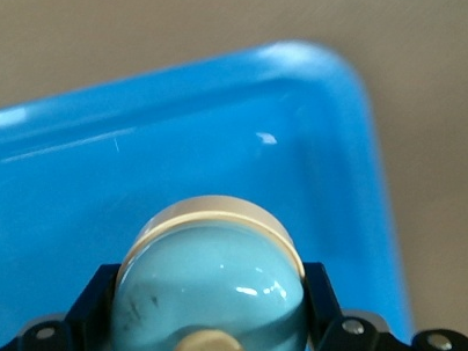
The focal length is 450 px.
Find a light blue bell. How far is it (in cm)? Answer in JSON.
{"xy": [209, 285], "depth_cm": 12.0}
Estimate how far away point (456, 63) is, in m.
0.230
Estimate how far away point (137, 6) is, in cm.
21.5
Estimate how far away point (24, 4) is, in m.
0.211
